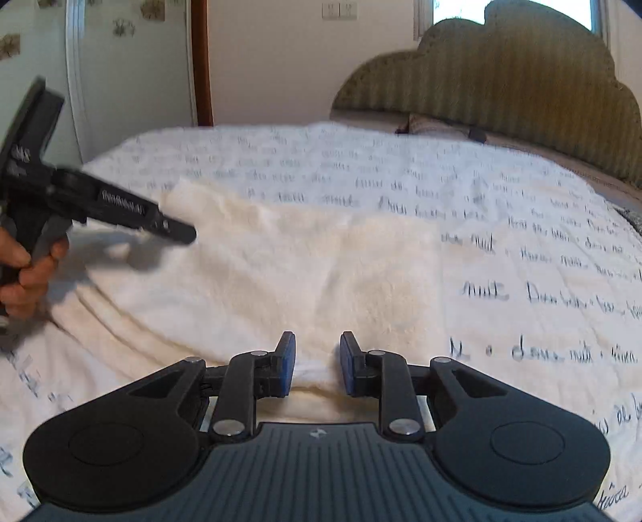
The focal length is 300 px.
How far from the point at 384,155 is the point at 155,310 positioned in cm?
45.1

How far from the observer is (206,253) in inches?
8.82

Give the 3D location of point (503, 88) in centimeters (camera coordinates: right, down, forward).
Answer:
(86.3, -85.5, 102.0)

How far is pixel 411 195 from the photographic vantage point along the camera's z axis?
354 mm

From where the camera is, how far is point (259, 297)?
18.8cm

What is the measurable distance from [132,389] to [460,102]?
152.2cm

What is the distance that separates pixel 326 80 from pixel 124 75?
0.971 metres

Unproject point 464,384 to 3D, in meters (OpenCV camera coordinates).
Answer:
(0.043, 0.034, 0.076)

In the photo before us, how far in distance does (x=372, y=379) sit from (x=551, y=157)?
5.286 feet

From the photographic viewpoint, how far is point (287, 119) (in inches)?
57.23

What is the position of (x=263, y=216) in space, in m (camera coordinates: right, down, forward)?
(-0.050, -0.048, 0.261)

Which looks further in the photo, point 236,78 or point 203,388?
point 236,78

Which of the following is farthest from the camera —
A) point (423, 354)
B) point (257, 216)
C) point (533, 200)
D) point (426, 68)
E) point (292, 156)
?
point (426, 68)

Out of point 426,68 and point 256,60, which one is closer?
point 426,68

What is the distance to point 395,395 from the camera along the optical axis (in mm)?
70

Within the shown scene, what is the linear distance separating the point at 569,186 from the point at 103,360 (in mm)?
778

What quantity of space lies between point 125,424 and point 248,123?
1.739 m

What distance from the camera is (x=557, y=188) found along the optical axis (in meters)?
0.430

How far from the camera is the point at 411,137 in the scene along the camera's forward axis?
0.644 m

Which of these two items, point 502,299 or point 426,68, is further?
point 426,68

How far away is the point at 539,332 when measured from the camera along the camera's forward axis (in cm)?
17.2

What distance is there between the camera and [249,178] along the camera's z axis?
411 millimetres

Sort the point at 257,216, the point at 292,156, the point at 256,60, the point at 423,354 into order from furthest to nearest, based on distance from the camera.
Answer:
the point at 256,60, the point at 292,156, the point at 257,216, the point at 423,354
